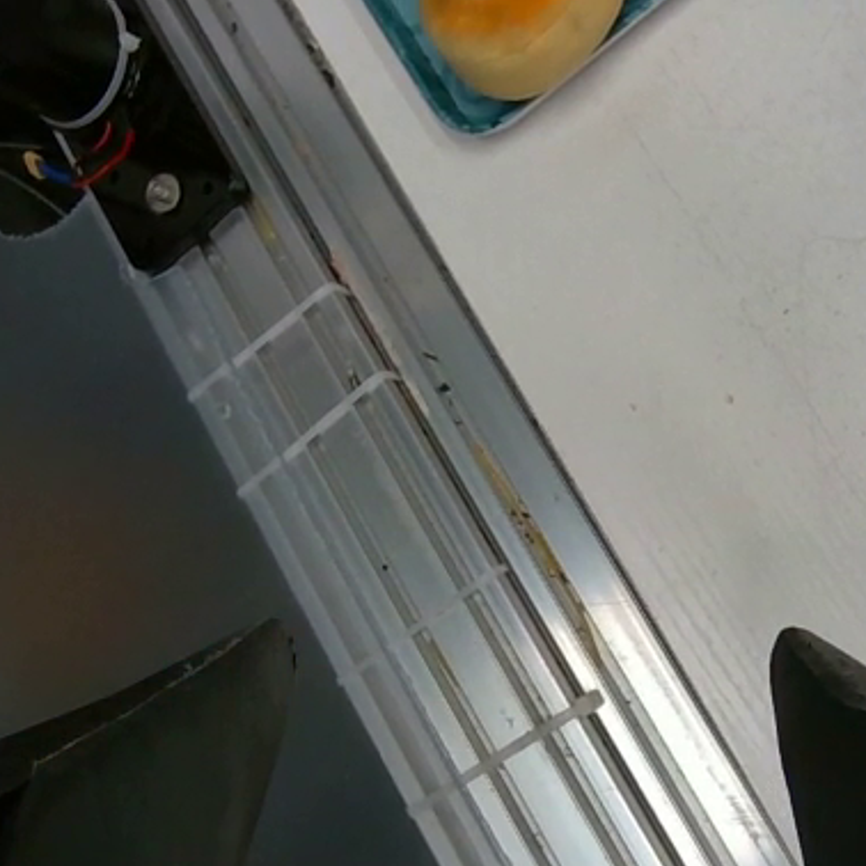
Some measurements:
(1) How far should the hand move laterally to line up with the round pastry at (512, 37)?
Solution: That's 0.015 m to the left.
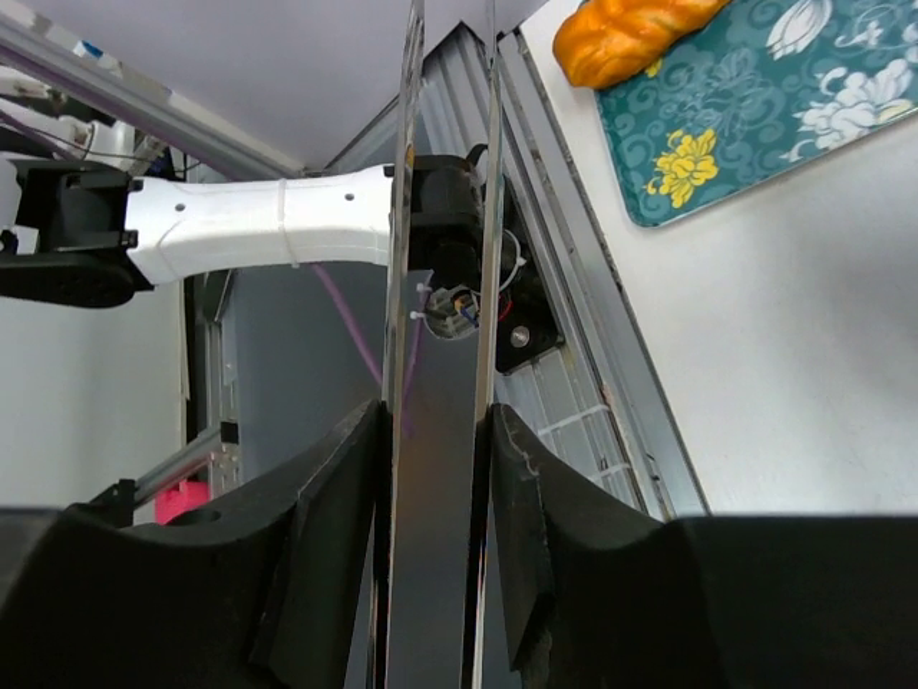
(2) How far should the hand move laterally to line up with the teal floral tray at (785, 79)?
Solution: That's 0.242 m to the right.
